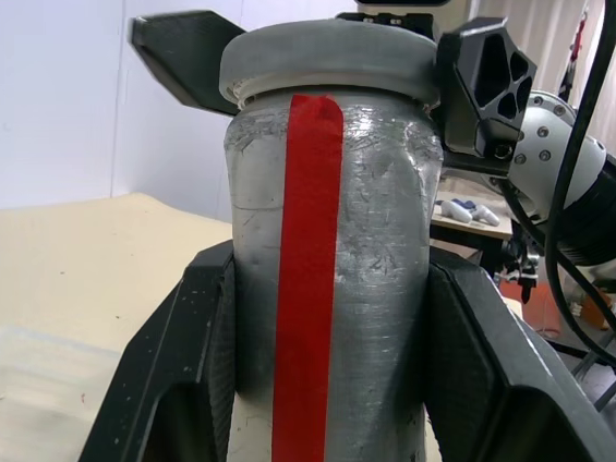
How far away does pixel (578,128) sit from the point where this was shot? Give it in millimeters. Roughly is fine.
190 mm.
How far does pixel (591,163) sit from pixel (364,193)? Give it in millimeters. Roughly is fine.
219 mm.
How far from the camera would you say pixel (298,41) is? Give it in millimeters. Roughly is fine.
75 mm.
which one closer to camera, pixel (591,163) or pixel (449,262)?
Pixel (449,262).
What's the z-distance of pixel (369,76) from the camera? Give it in millimeters. Roughly is fine.
75 mm.
